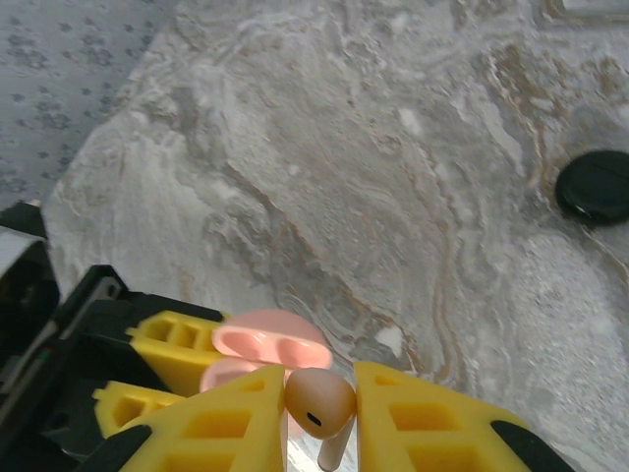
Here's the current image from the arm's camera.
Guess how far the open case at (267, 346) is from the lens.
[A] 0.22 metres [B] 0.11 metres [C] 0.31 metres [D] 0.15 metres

D

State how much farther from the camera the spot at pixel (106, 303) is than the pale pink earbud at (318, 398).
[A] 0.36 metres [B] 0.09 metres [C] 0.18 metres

B

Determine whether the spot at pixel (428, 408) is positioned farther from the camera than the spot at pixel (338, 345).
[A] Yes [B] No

B

